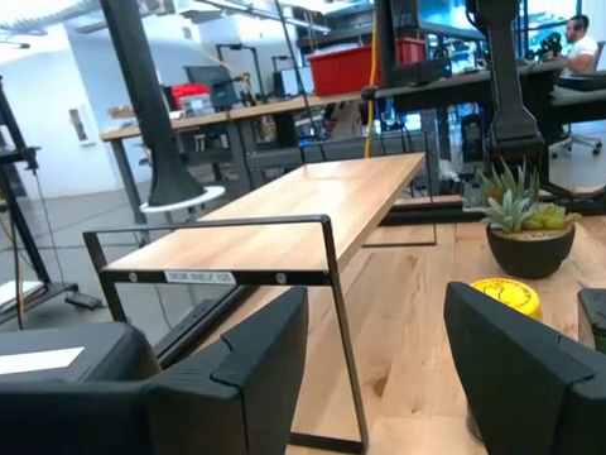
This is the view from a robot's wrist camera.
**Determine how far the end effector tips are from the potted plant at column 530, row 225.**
42.2 centimeters

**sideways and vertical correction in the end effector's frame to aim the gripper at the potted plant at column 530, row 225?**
20.7 centimeters to the right, 10.0 centimeters down

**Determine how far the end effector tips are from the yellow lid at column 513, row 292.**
18.2 centimeters

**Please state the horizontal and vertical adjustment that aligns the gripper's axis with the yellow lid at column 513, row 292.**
9.8 centimeters to the right, 7.0 centimeters down

